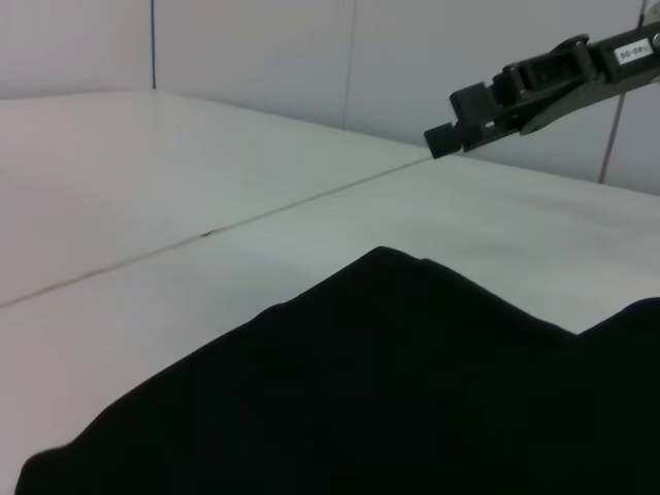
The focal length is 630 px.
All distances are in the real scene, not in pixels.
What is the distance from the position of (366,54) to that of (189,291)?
1.995 ft

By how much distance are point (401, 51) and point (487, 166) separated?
0.210 metres

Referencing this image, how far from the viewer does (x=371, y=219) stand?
0.585 meters

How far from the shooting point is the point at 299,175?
699 mm

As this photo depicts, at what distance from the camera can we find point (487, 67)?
833 mm

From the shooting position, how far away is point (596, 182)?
801 mm

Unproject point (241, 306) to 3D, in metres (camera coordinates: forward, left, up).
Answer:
(0.402, 0.052, -0.036)

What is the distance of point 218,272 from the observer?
44.5 cm

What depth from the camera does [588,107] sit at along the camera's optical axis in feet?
2.568

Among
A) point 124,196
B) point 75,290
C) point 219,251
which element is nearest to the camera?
point 75,290

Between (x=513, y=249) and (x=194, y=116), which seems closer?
(x=513, y=249)

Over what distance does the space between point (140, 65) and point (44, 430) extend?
3.040 ft

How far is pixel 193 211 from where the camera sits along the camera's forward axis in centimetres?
56.0

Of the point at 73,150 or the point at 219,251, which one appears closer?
the point at 219,251

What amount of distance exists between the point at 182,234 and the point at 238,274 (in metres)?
0.085

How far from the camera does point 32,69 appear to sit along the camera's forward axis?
958 millimetres

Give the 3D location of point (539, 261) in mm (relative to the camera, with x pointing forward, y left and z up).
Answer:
(518, -177, -8)
